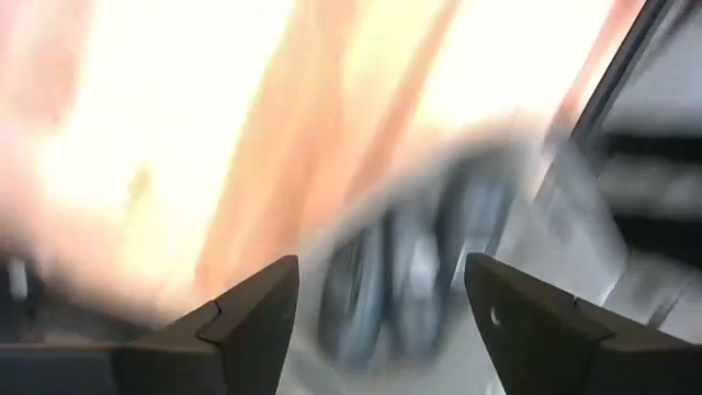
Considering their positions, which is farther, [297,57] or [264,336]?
[297,57]

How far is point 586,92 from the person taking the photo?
0.28m

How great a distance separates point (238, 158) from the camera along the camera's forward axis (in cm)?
24.3

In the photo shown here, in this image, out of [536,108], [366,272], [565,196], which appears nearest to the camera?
[366,272]

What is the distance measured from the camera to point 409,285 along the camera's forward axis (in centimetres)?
24.1

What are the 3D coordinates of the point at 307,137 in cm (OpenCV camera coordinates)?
(-3.2, -4.4, 24.8)

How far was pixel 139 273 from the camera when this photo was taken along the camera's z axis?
9.79 inches

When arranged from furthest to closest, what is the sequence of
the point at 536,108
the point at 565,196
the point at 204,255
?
1. the point at 565,196
2. the point at 536,108
3. the point at 204,255

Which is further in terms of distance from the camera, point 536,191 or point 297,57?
point 536,191

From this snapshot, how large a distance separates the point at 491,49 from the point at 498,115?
48 millimetres

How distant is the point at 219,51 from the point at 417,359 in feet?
0.82

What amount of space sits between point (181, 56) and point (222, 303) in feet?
0.67

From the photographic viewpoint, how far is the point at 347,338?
0.24 metres

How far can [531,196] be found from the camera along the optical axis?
291mm

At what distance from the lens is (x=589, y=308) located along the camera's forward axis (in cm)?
7.1

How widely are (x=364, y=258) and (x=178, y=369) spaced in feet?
0.63

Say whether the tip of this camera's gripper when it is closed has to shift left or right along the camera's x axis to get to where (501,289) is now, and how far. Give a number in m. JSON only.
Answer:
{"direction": "right", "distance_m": 0.026}

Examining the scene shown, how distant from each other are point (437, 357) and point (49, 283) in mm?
273

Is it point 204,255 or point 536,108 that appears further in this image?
point 536,108

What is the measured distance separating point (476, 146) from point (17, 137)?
0.31 meters

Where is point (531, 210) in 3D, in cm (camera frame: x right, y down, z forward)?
(14.8, 0.8, 29.4)

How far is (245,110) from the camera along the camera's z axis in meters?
0.24

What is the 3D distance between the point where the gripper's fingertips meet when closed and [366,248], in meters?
0.12

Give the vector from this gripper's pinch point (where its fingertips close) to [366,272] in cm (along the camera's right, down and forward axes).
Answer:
(-0.1, 2.8, 12.4)

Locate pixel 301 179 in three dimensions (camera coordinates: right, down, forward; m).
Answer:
(-0.037, -0.015, 0.254)

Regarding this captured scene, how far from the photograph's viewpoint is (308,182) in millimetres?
255

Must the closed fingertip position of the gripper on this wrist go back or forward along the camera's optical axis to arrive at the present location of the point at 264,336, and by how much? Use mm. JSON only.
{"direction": "back", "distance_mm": 34}
